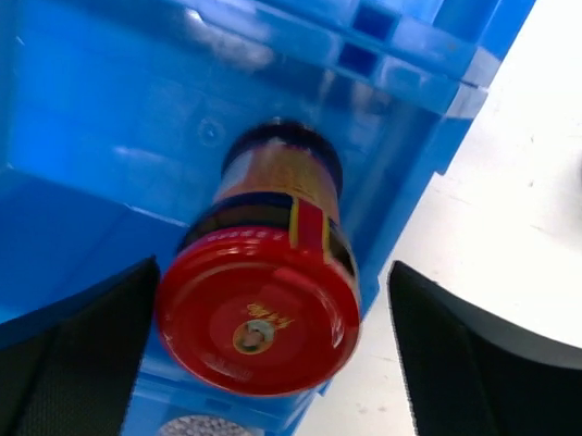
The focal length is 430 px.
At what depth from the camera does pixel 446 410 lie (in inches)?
3.72

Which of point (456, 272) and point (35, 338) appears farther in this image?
point (456, 272)

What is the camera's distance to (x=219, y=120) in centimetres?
24.0

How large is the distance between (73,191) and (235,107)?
0.113m

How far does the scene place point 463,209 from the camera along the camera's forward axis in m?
0.265

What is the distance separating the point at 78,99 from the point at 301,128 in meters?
0.125

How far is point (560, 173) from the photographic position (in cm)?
25.5

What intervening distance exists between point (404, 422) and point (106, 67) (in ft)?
1.101

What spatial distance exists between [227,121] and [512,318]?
9.38 inches

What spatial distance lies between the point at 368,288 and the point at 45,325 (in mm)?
168

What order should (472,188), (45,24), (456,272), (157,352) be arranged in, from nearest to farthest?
(157,352) → (45,24) → (472,188) → (456,272)

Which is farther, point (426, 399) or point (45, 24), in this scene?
point (45, 24)

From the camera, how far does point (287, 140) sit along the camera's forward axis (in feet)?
0.691

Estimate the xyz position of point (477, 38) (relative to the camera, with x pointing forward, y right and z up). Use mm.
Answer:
(175, 77, 74)

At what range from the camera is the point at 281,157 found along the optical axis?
185mm

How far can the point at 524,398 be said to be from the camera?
63 mm

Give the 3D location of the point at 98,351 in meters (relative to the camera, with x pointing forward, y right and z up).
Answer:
(0.103, -0.047, -0.033)

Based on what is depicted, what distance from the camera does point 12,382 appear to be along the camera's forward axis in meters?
0.072

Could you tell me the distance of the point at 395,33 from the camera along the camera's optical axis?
12.2 cm

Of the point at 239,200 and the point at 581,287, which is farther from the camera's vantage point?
the point at 581,287

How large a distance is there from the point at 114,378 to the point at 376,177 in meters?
0.166

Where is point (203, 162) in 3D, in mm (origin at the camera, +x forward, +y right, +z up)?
(251, -51, 33)

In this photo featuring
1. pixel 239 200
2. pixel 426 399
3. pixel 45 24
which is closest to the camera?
pixel 426 399
